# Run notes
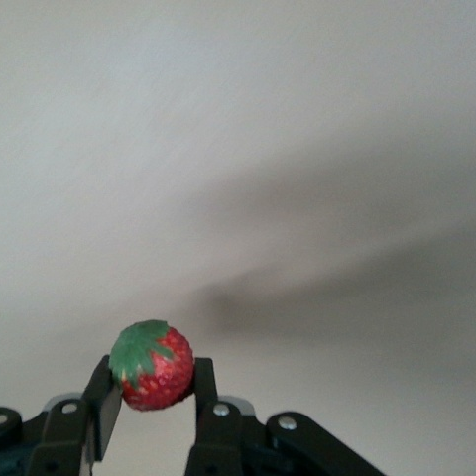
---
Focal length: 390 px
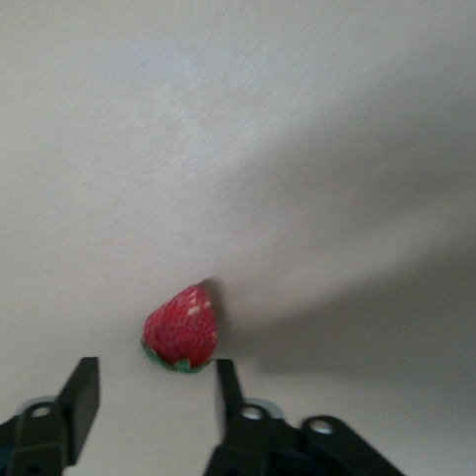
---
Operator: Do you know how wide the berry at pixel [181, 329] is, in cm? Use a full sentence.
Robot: In reality, the berry at pixel [181, 329] is 3.6 cm wide.
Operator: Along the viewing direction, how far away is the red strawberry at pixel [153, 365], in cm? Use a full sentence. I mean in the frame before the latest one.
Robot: The distance from the camera to the red strawberry at pixel [153, 365] is 13.4 cm.
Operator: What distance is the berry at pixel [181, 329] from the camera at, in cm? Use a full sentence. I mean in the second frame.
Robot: Looking through the camera, the berry at pixel [181, 329] is about 16.6 cm away.
